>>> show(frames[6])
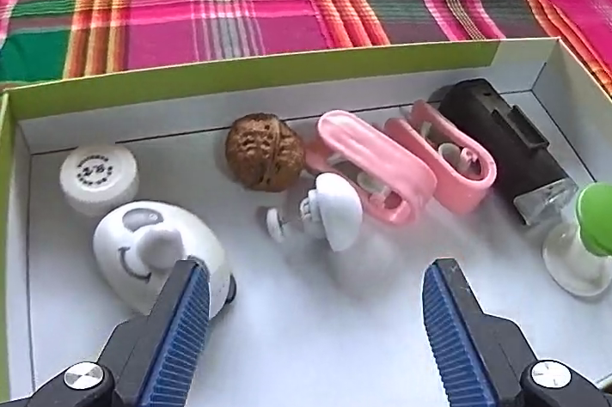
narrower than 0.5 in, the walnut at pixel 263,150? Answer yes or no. No.
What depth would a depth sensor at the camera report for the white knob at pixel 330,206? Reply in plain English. 6.5 in from the camera.
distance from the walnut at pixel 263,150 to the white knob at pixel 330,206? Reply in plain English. Roughly 1.2 in in a straight line.
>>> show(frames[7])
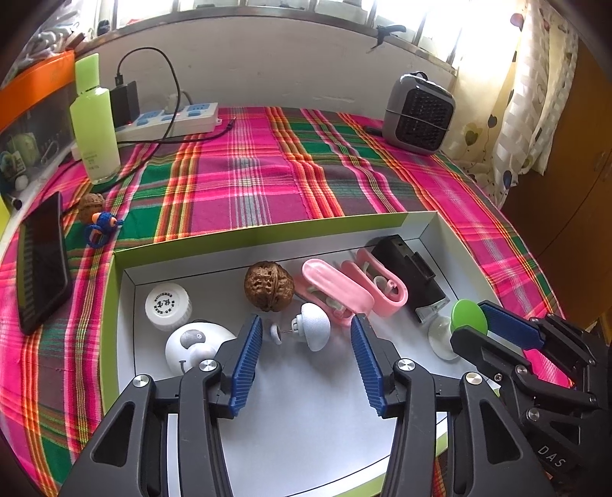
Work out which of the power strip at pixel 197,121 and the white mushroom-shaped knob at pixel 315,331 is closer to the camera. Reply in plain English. The white mushroom-shaped knob is closer to the camera.
